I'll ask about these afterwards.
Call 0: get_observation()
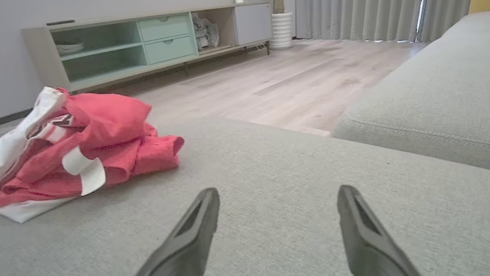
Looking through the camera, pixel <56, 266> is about 0.229 meters away.
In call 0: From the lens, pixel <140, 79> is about 2.675 meters away.
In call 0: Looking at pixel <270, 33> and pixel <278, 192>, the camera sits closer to pixel <278, 192>.
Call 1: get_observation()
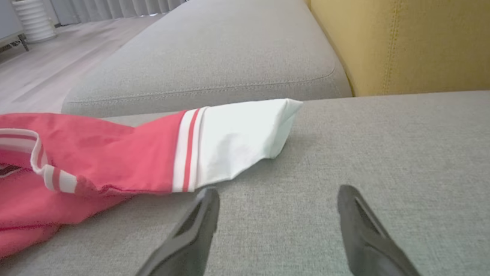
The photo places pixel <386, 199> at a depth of 0.182 meters.
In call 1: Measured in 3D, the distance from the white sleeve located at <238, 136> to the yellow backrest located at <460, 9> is 0.364 meters.
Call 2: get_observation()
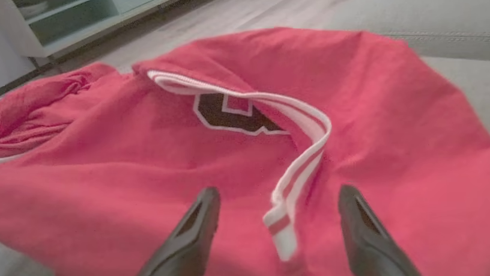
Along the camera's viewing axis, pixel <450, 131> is 0.141 meters out.
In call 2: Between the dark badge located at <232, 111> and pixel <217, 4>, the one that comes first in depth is the dark badge located at <232, 111>.
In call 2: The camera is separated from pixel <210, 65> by 0.173 meters.
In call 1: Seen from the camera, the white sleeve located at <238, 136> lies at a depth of 0.226 meters.
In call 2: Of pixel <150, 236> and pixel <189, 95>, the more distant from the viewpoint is pixel <189, 95>.
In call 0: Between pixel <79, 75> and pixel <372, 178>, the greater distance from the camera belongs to pixel <79, 75>.
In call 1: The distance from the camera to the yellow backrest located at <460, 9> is 0.376 meters.
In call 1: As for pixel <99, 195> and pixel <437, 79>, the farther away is pixel <437, 79>.
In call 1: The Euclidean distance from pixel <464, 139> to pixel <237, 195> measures 0.195 meters.
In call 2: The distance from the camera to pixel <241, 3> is 2.403 meters.
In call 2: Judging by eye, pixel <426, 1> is 0.448 meters from the camera.
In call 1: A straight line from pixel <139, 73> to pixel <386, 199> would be 0.523 meters long.
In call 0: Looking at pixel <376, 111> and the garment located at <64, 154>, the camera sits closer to the garment located at <64, 154>.
